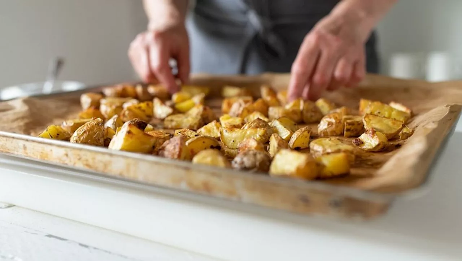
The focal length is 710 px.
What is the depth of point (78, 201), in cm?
53.3
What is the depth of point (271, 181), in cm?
44.7
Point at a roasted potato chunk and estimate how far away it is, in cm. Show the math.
Location: (242, 135)
Opposite edges: (219, 137), (271, 133)
Size in pixels = sqrt((271 - 219)^2 + (137 - 133)^2) = 52 px
Real size ≈ 4.2 cm
Depth = focal length * real size / size in pixels = 710 * 4.2 / 52 = 57.3 cm
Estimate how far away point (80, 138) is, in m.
0.575
